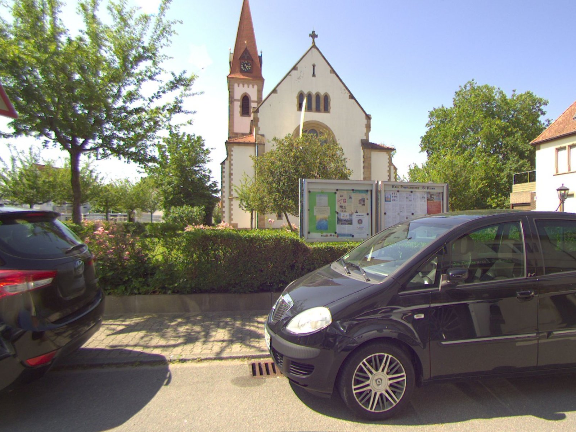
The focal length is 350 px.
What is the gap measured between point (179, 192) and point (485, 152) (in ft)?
127

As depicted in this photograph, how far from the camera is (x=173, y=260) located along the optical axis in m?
5.65

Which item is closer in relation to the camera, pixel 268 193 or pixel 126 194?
pixel 268 193

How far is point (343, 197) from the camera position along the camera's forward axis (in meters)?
6.34

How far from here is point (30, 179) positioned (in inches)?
782

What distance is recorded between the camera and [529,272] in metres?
2.93

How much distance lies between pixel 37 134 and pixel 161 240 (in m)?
2.95

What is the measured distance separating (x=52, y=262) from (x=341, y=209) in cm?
434

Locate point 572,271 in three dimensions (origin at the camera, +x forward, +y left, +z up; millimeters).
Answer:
(2988, -2526, -478)

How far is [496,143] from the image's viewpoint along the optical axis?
44.2m

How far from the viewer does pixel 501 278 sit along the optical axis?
330 centimetres

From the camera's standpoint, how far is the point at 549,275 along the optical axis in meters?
3.04

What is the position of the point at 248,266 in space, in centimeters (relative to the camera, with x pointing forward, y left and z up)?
(575, 63, -78)

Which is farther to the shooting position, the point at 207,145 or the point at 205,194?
the point at 207,145

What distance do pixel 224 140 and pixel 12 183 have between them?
1876 cm

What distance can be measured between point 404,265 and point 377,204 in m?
3.73

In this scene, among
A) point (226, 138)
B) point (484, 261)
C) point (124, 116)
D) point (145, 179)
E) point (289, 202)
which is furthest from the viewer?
point (145, 179)

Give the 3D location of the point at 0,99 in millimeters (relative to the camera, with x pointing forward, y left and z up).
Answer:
(5355, 4092, 1598)

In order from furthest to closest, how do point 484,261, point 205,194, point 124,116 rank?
point 205,194 > point 124,116 > point 484,261

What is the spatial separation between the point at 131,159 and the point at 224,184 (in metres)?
29.6

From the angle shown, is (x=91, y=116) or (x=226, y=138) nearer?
(x=91, y=116)

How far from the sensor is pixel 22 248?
3.74 meters

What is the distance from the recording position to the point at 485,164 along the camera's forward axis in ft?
134
